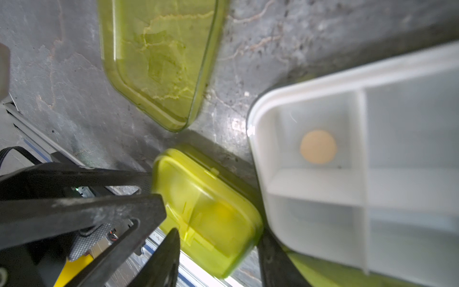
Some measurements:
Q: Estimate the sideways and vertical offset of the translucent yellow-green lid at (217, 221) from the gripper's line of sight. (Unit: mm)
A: left by 2 mm, up by 15 mm
